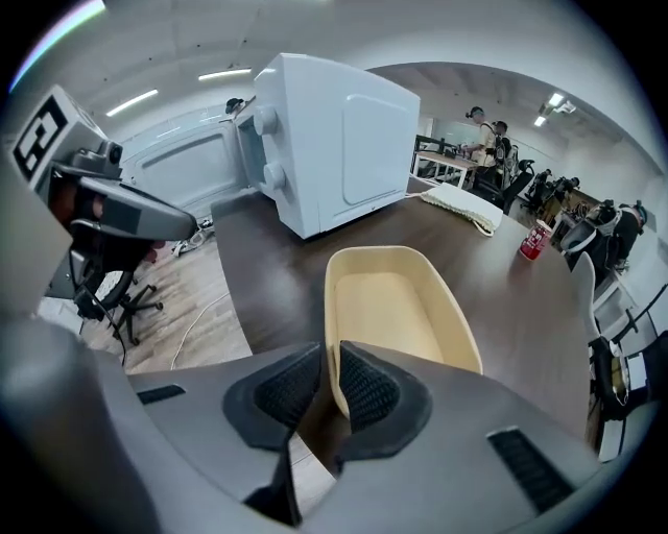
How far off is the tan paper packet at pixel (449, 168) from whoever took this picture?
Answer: I don't see the tan paper packet anywhere in the frame.
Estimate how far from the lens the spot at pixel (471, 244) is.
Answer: Somewhere near 25.6 cm.
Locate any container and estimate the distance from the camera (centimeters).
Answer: (392, 304), 16.1 cm
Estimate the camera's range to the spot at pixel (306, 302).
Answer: Depth: 18.2 cm.
